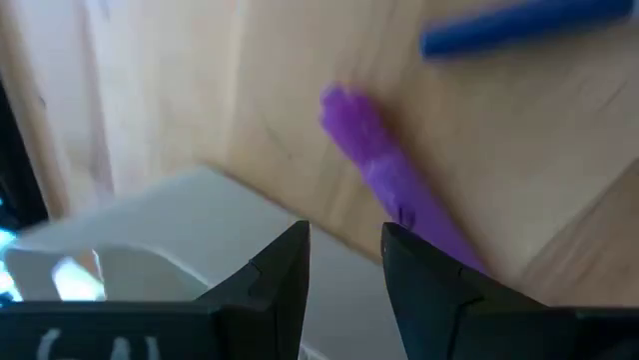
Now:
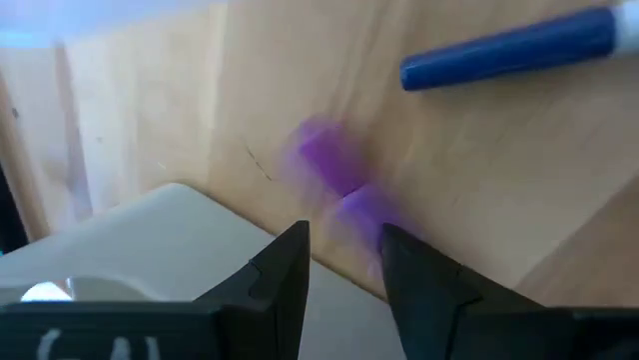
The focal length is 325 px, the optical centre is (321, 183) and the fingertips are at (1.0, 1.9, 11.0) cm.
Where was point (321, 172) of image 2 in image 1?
[343, 144]
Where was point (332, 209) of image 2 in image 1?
[353, 182]
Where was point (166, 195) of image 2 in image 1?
[186, 177]
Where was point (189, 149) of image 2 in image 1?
[210, 130]
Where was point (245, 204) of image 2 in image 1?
[264, 183]
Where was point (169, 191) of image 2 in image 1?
[189, 172]
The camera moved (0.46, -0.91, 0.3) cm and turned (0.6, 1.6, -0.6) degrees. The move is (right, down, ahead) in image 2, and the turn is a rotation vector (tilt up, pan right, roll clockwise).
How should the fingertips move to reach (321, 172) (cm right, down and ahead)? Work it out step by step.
Same point in image 1: (343, 144)
Lens distortion: small
Without the rotation = (343, 144) rotated by (-0.6, -1.6, 0.6) degrees = (334, 148)
Disparity in y = 148 - 172 = -24 px
Pixels from centre = 148 - 183 = -35 px
Depth = (focal length * move down - pixels from centre * move ahead) / disparity = (325 * (-0.91) - (-35) * 0.3) / (-24) = (-295.75 - (-10.5)) / (-24) = -285.25 / (-24) = 11.9 cm
Right of the camera = (x - centre x) * depth / focal length = (321 - 321) * 11.9 / 325 = 0.0 cm
Down from the camera = (y - centre y) * depth / focal length = (172 - 183) * 11.9 / 325 = -0.4 cm
Offset = (right, down, depth) - fingertips = (0.0, -0.4, 11.9) - (1.0, 1.9, 11.0) = (-1.0, -2.3, 0.9) cm
Between the fingers? no
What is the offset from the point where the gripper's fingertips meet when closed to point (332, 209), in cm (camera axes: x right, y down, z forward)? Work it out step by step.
Same point in image 1: (353, 182)
Lens distortion: small
Without the rotation = (353, 182) rotated by (-0.6, -1.6, 0.6) degrees = (344, 186)
Disparity in y = 186 - 209 = -23 px
Pixels from centre = 186 - 183 = 3 px
Depth = (focal length * move down - pixels from centre * move ahead) / disparity = (325 * (-0.91) - 3 * 0.3) / (-23) = (-295.75 - 0.9) / (-23) = -296.65 / (-23) = 12.9 cm
Right of the camera = (x - centre x) * depth / focal length = (332 - 321) * 12.9 / 325 = 0.4 cm
Down from the camera = (y - centre y) * depth / focal length = (209 - 183) * 12.9 / 325 = 1.0 cm
Offset = (right, down, depth) - fingertips = (0.4, 1.0, 12.9) - (1.0, 1.9, 11.0) = (-0.6, -0.9, 1.9) cm
Between the fingers? no
